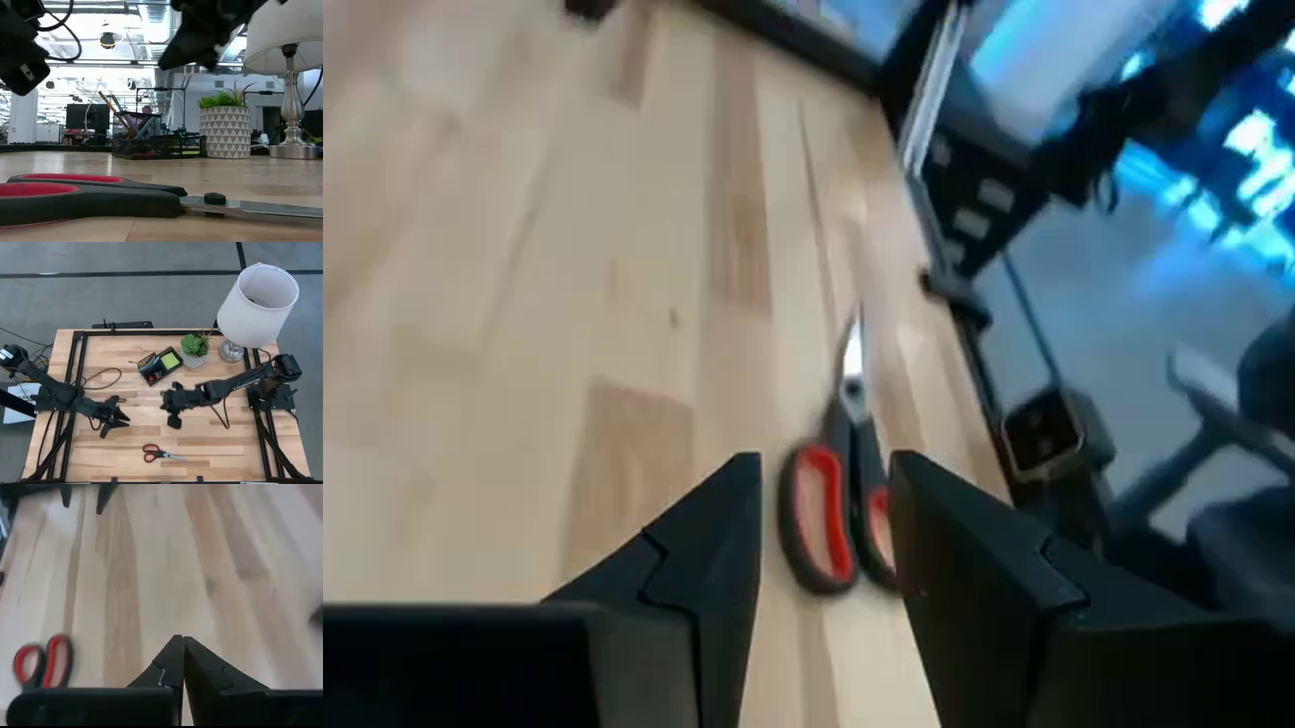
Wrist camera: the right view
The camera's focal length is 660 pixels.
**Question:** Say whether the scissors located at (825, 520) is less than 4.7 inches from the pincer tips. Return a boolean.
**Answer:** false

